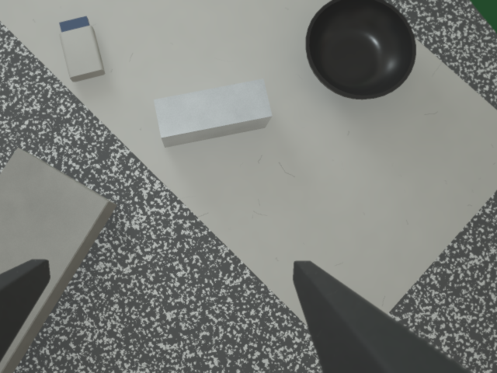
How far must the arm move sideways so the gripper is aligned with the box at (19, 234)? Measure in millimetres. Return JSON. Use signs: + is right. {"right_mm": -123}
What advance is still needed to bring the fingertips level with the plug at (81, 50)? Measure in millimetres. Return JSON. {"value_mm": 224}
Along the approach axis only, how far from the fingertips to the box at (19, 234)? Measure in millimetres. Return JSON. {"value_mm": 149}
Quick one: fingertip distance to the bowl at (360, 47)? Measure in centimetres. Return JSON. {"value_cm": 29.1}
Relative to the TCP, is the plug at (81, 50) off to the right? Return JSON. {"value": false}
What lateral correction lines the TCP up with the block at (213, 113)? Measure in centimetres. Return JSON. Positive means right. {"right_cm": 1.6}
